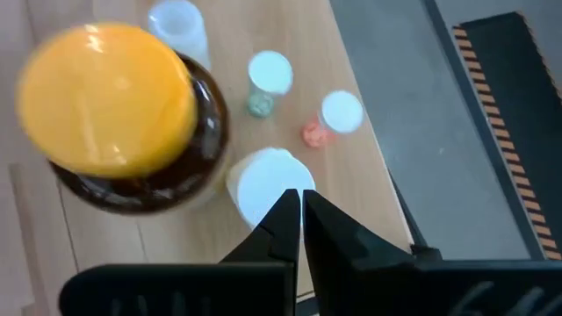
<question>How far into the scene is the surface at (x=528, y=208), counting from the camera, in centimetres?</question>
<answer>~132.5 centimetres.</answer>
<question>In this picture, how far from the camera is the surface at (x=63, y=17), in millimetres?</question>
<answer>~365 millimetres.</answer>
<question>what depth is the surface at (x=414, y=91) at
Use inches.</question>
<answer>~53.2 inches.</answer>
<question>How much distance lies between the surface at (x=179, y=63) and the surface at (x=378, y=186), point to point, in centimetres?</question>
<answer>~19.3 centimetres.</answer>
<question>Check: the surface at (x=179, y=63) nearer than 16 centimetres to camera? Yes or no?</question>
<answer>Yes.</answer>
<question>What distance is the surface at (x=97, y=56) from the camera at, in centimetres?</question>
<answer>~8.3 centimetres.</answer>
